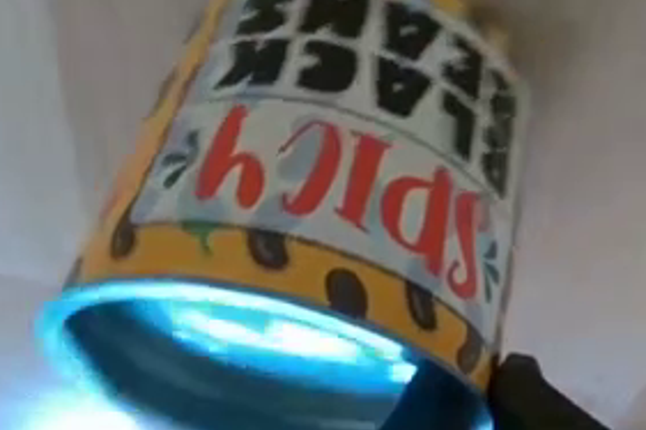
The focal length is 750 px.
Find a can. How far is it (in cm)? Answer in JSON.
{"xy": [293, 265], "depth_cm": 8.4}
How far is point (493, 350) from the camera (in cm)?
9.9
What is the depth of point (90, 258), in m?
0.094
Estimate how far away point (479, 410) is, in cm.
9.1
